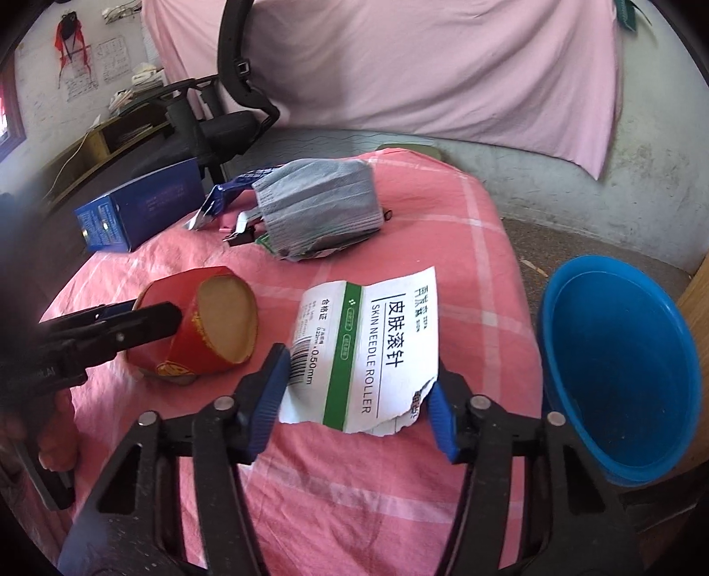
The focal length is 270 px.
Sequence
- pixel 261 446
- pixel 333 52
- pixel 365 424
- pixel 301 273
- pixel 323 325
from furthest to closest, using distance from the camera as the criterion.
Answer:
pixel 333 52 → pixel 301 273 → pixel 323 325 → pixel 365 424 → pixel 261 446

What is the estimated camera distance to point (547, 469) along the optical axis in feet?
0.143

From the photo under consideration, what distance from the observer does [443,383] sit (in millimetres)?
86

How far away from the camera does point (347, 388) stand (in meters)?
0.100

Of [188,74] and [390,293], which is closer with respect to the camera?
[390,293]

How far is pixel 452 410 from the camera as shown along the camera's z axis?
0.238ft

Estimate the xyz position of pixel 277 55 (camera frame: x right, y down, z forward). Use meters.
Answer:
(-0.269, -0.846, 0.726)

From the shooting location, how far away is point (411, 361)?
0.327 feet

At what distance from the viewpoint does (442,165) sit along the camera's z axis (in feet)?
0.984

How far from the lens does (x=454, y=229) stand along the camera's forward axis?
0.646ft

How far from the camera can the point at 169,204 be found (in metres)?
0.275

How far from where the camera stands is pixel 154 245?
235 mm

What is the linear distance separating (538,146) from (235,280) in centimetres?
105.5

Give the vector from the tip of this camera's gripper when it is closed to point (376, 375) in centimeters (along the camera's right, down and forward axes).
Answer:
(0.9, 0.0, -2.8)

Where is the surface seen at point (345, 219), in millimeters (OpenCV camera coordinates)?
(-3, -42, 180)

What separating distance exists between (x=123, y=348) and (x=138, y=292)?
0.122 m

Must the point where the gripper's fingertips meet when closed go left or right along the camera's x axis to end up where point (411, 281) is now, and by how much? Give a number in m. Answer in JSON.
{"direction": "right", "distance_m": 0.028}

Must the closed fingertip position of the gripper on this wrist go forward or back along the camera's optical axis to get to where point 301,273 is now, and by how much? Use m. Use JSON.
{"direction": "forward", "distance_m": 0.051}

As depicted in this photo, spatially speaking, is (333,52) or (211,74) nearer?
(333,52)

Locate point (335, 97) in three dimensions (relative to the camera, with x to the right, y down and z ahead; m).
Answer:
(-0.051, -0.673, 0.827)

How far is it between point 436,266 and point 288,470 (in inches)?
5.61

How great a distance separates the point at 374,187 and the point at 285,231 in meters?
0.068

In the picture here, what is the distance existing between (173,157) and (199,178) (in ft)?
1.540

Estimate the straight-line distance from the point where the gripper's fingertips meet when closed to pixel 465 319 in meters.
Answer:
0.064

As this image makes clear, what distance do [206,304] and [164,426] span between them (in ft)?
0.220

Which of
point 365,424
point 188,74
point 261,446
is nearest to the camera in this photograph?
point 261,446

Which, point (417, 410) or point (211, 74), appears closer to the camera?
point (417, 410)
